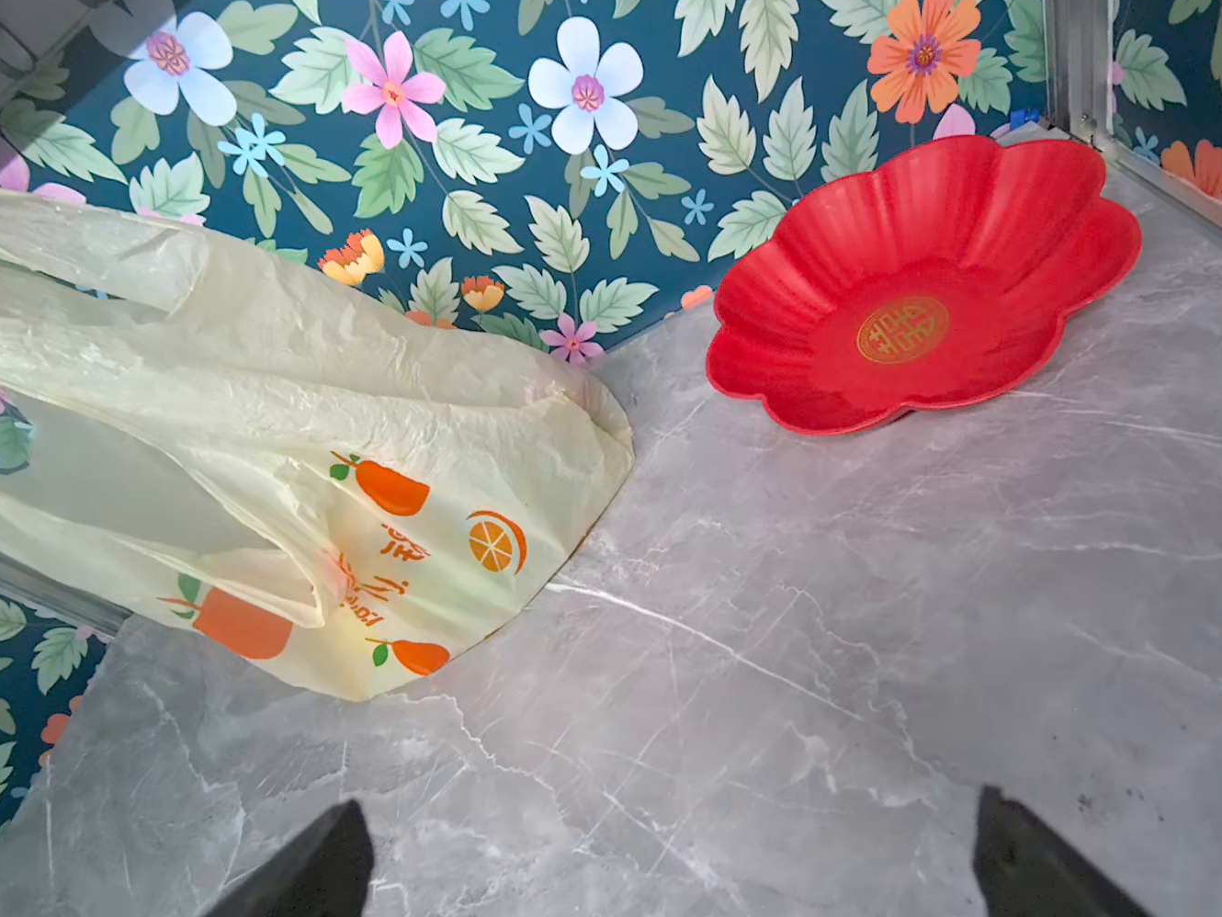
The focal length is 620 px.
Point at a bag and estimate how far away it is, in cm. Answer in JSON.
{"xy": [313, 477], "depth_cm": 33.8}
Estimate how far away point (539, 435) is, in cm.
40.0
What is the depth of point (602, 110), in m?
0.494
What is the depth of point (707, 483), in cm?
43.0
